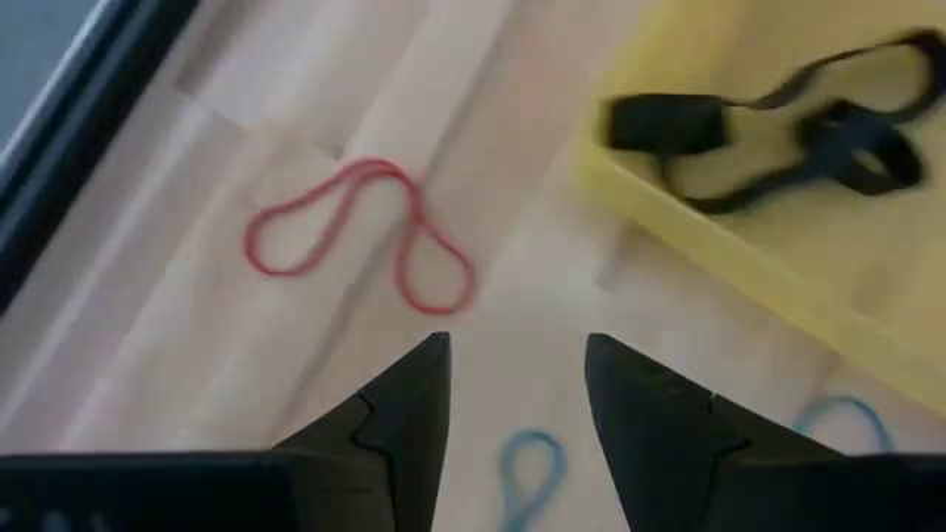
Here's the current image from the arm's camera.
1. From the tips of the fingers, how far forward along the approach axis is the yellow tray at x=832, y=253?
0.117m
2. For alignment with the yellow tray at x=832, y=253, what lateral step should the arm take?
right by 0.158m
